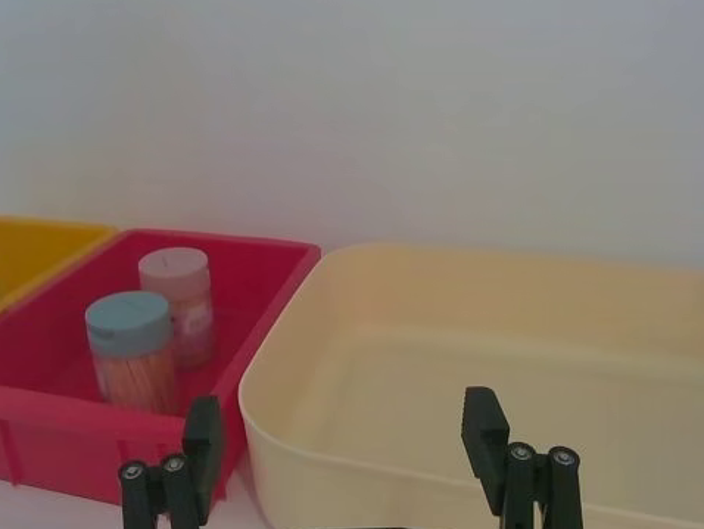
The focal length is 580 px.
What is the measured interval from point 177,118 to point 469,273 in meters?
0.31

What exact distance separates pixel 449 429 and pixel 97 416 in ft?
0.71

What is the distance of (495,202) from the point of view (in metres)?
0.50

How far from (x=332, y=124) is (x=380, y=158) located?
0.05 m

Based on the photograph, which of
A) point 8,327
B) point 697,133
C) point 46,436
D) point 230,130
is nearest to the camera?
point 46,436

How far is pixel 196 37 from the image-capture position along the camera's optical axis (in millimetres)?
505

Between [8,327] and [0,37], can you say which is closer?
[8,327]

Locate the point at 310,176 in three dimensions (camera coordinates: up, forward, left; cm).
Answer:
(8.1, 53.3, 3.9)

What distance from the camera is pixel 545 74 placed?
448 millimetres

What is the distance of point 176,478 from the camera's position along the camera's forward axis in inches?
5.41

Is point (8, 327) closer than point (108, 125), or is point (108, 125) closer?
point (8, 327)

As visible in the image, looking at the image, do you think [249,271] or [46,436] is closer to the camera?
[46,436]

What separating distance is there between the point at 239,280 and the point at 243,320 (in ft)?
0.11

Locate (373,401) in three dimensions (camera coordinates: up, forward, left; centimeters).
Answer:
(-9.5, 40.3, -1.4)

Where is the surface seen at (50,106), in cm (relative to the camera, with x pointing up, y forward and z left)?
(16.1, 57.4, 30.7)

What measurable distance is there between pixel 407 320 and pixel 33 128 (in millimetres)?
440

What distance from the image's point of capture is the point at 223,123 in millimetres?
532

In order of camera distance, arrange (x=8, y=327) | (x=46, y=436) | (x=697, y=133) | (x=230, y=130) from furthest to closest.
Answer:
(x=230, y=130), (x=697, y=133), (x=8, y=327), (x=46, y=436)

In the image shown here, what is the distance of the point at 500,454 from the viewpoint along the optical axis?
152mm

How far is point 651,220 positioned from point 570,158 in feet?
0.27

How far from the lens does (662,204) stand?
0.46m

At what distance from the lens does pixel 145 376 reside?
1.098 feet

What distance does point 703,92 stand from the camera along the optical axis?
42.6 centimetres
